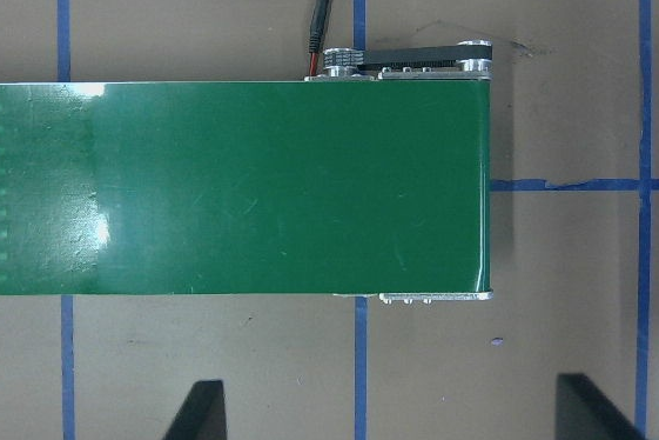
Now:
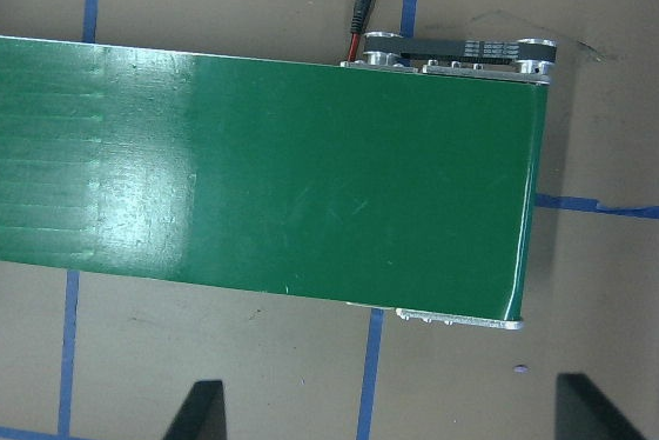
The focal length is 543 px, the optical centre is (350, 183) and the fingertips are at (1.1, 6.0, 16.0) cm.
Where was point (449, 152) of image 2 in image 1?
[408, 147]
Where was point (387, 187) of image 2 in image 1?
[354, 184]
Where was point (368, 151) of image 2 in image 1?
[335, 153]
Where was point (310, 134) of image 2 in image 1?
[280, 144]
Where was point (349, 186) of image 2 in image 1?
[317, 186]
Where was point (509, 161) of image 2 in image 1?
[462, 151]
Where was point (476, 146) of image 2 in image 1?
[432, 140]
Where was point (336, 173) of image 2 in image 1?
[306, 176]
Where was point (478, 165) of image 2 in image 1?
[436, 157]
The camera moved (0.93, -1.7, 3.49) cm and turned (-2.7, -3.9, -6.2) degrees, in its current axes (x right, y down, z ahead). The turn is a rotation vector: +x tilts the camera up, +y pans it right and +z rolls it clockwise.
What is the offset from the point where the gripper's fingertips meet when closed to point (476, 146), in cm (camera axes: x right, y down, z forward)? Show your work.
Match in image 1: (432, 140)
Lens distortion: small
Corrected for the turn = (432, 140) rotated by (2.7, 3.9, 6.2) degrees = (476, 125)
Parallax in y = 125 − 146 = -21 px
Pixels from centre = 125 − 183 = -58 px
Depth = (focal length × move down − pixels from centre × move ahead) / parallax = (543 × (-1.7) − (-58) × 3.49) / (-21) = (-923.1 − (-202.42)) / (-21) = -720.68 / (-21) = 34.3 cm
Right of the camera = (x − centre x) × depth / focal length = (476 − 350) × 34.3 / 543 = 8.0 cm
Down from the camera = (y − centre y) × depth / focal length = (146 − 183) × 34.3 / 543 = -2.3 cm
From the fingertips = (right, down, depth) − fingertips = (8.0, -2.3, 34.3) − (1.1, 6.0, 16.0) = (6.9, -8.3, 18.3) cm
Between the fingers? no
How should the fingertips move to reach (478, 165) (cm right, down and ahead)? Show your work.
Match in image 1: (436, 157)
Lens distortion: small
Corrected for the turn = (436, 157) rotated by (2.7, 3.9, 6.2) degrees = (478, 142)
Parallax in y = 142 − 165 = -23 px
Pixels from centre = 142 − 183 = -41 px
Depth = (focal length × move down − pixels from centre × move ahead) / parallax = (543 × (-1.7) − (-41) × 3.49) / (-23) = (-923.1 − (-143.09)) / (-23) = -780.01 / (-23) = 33.9 cm
Right of the camera = (x − centre x) × depth / focal length = (478 − 350) × 33.9 / 543 = 8.0 cm
Down from the camera = (y − centre y) × depth / focal length = (165 − 183) × 33.9 / 543 = -1.1 cm
From the fingertips = (right, down, depth) − fingertips = (8.0, -1.1, 33.9) − (1.1, 6.0, 16.0) = (6.9, -7.1, 17.9) cm
Between the fingers? no
